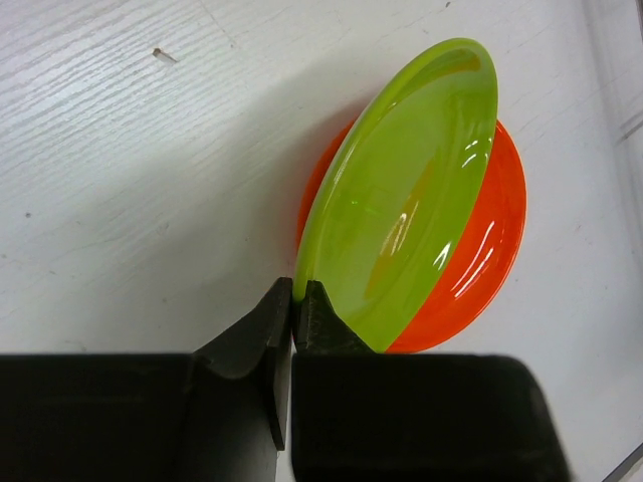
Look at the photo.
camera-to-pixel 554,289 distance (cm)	30
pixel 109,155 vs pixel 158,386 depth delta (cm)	14
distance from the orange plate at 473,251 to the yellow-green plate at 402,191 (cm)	8
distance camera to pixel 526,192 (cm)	26
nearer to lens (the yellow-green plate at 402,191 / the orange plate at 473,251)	yellow-green plate
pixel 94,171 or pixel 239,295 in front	pixel 94,171
